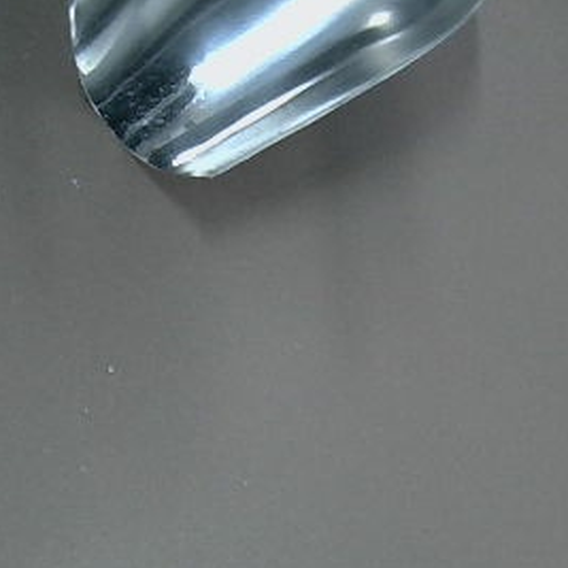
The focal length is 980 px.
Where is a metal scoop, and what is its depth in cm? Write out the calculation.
Pixel: (275, 30)
Edges: (71, 45), (435, 45)
Size in pixels = 435 - 71 = 364 px
True size ≈ 11.3 cm
Depth = focal length * true size / size in pixels = 980 * 11.3 / 364 = 30.4 cm
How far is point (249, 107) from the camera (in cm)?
31.3
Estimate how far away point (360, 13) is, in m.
0.307
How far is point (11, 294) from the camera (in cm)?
32.5
